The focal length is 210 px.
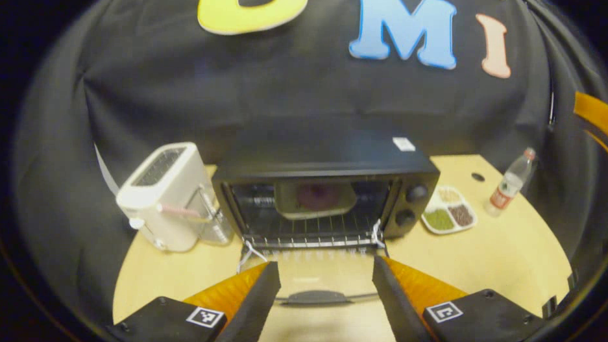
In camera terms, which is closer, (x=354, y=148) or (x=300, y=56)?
(x=354, y=148)

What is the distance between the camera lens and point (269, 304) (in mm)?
110

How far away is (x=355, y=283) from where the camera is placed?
0.296 m

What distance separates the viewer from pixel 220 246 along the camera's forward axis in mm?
385

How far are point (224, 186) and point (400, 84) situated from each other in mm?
537

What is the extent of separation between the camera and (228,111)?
0.536m

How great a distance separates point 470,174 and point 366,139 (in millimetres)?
489

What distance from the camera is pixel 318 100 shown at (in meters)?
0.533

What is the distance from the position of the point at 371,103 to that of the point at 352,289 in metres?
0.523

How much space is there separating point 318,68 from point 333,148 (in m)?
0.292

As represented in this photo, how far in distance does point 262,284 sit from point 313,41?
21.56 inches

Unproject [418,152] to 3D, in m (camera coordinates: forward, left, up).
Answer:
(0.312, -0.194, 0.036)

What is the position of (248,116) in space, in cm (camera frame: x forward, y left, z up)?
(55.2, 15.9, 17.3)

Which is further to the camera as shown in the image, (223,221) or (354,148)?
(223,221)

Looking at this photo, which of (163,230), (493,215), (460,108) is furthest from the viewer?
(460,108)

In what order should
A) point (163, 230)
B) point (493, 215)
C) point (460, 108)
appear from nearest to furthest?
point (163, 230)
point (493, 215)
point (460, 108)

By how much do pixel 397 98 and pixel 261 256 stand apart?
0.574 m

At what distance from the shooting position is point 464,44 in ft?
1.260

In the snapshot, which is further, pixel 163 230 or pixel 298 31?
pixel 298 31

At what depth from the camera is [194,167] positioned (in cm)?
43.0

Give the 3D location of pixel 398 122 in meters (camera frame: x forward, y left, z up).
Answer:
(0.574, -0.289, 0.171)

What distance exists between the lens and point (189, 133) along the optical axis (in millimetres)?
566

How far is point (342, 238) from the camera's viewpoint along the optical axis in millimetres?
354
